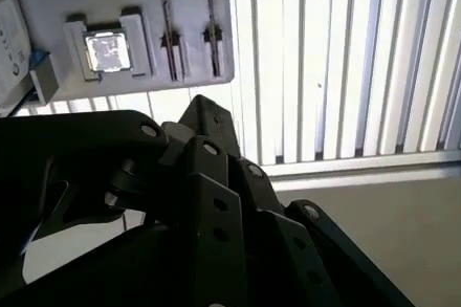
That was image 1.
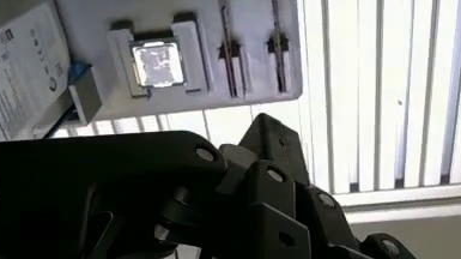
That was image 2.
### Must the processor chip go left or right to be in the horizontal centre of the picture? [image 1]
Right

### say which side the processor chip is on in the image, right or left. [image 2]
Left

